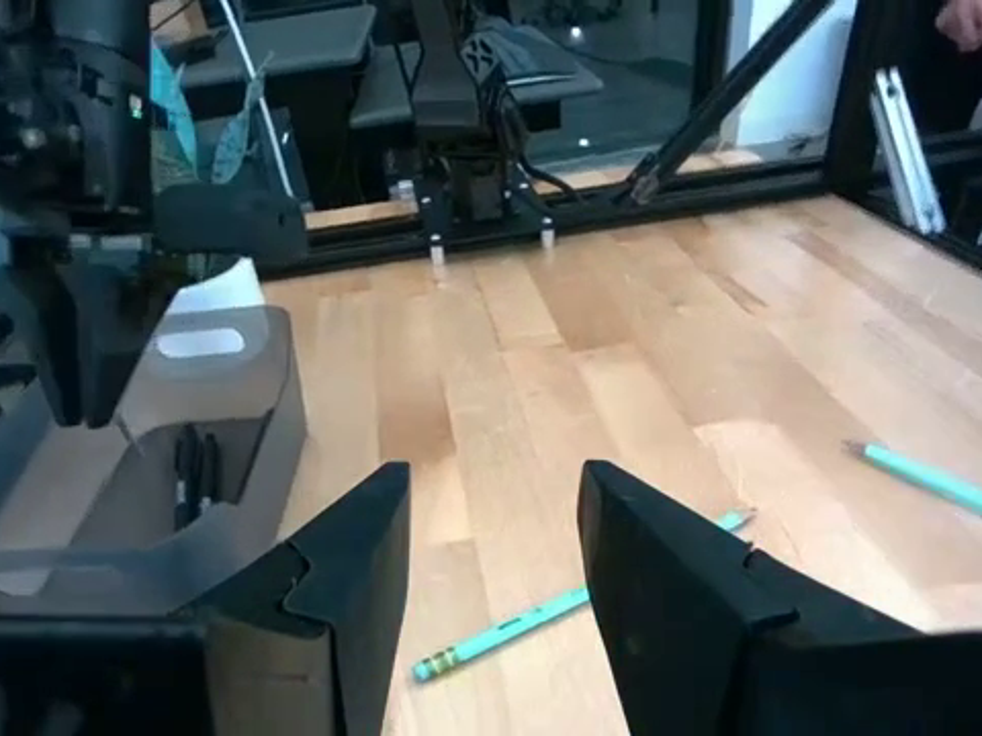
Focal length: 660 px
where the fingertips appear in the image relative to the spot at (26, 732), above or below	Above
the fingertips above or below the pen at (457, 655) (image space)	Above
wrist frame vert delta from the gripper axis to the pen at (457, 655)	Down by 6.2 inches
